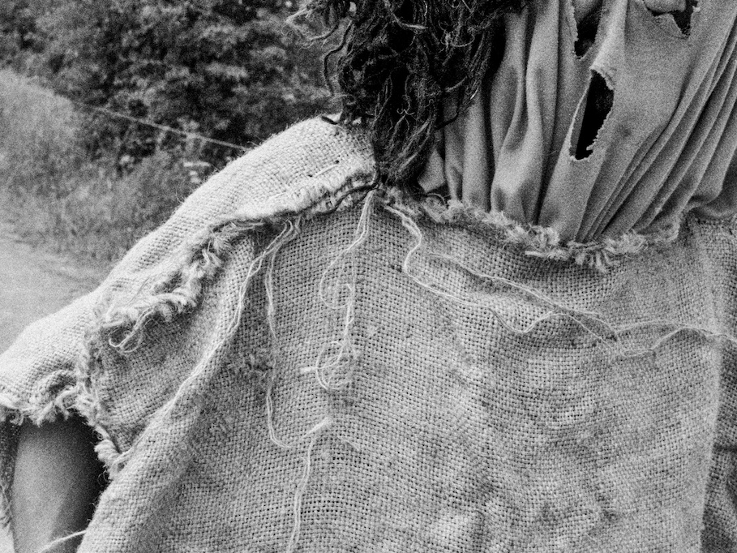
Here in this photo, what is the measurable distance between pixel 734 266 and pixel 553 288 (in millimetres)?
332

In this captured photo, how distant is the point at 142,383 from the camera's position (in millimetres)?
1210

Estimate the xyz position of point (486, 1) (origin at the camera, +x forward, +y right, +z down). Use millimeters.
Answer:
(1168, 103, -242)

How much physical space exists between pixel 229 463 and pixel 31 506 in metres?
0.22

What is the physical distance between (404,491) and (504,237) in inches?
9.9

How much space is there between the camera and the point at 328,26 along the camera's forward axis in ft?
4.45

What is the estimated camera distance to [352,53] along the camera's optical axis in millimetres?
1277

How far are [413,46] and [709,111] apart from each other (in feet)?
0.95

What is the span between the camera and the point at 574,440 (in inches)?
49.8

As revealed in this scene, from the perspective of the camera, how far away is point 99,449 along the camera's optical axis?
3.97ft

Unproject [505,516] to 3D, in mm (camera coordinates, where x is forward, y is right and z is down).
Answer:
(1236, 125, 220)

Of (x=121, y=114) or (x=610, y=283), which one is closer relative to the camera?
(x=610, y=283)

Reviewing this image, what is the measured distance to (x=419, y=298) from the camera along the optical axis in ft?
4.06

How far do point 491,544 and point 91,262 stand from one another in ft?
26.2

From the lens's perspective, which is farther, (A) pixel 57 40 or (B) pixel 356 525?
(A) pixel 57 40

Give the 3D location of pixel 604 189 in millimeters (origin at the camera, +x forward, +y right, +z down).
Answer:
(1232, 215, -80)

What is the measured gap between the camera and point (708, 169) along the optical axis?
133 cm

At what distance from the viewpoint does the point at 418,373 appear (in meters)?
1.23

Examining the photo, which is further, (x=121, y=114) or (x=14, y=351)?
(x=121, y=114)

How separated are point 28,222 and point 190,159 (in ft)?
7.22

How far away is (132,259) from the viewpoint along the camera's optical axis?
1.26 meters
